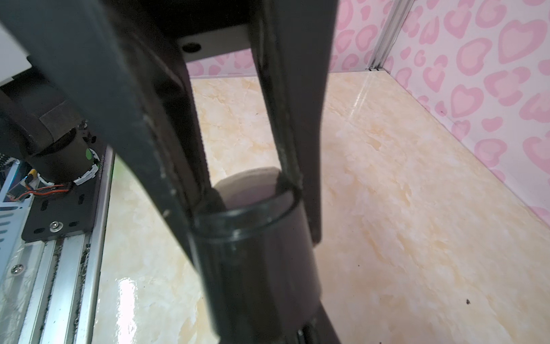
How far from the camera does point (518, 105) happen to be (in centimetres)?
44.7

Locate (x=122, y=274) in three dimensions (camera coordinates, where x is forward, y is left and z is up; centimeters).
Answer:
(27.5, 18.2, -11.4)

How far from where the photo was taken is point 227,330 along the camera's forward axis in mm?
47

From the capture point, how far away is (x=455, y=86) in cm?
54.9

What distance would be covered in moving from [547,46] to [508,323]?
452mm

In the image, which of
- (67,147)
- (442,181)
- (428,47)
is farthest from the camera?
(428,47)

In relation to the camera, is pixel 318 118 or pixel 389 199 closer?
pixel 318 118

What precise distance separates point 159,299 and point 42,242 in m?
0.162

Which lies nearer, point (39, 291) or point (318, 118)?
point (318, 118)

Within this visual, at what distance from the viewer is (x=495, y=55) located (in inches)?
18.51

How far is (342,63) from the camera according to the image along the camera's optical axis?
73.6 cm

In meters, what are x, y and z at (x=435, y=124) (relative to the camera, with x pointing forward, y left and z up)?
(0.553, -0.395, 0.109)

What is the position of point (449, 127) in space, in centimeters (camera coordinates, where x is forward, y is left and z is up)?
(57.3, -44.5, 10.7)

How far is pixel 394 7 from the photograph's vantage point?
637 millimetres

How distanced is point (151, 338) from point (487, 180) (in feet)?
2.050

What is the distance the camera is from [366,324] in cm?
27.4

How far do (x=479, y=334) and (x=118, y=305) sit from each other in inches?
17.15

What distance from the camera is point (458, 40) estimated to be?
1.738 feet

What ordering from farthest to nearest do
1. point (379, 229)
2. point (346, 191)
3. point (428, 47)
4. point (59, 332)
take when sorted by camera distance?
point (428, 47)
point (346, 191)
point (379, 229)
point (59, 332)

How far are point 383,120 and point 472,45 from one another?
0.245m

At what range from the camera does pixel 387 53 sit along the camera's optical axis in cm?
71.7

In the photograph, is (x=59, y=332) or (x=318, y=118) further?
(x=59, y=332)

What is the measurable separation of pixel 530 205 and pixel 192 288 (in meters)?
0.637
